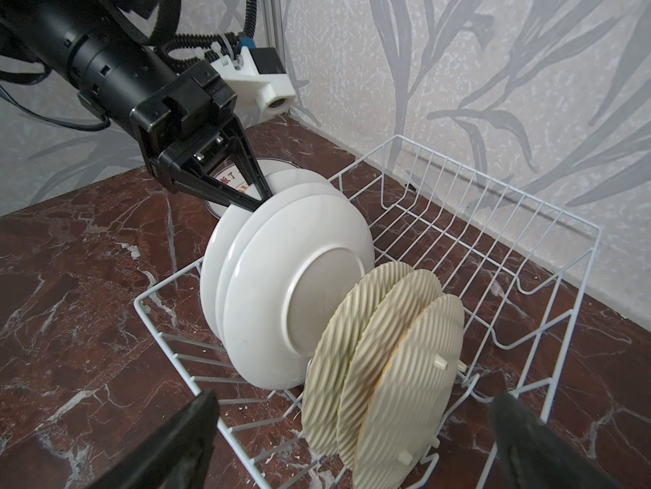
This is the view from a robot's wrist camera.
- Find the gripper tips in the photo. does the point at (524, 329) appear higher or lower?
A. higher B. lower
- A. higher
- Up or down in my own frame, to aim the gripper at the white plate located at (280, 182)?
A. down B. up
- B. up
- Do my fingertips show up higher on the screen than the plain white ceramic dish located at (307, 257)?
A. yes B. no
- B. no
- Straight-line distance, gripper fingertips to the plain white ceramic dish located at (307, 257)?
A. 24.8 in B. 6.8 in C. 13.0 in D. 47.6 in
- B. 6.8 in
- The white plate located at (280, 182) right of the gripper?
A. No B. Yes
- A. No
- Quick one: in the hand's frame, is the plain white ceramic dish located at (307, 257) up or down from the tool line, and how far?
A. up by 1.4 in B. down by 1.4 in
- B. down by 1.4 in
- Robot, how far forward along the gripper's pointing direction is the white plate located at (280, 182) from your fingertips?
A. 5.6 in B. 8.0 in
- B. 8.0 in
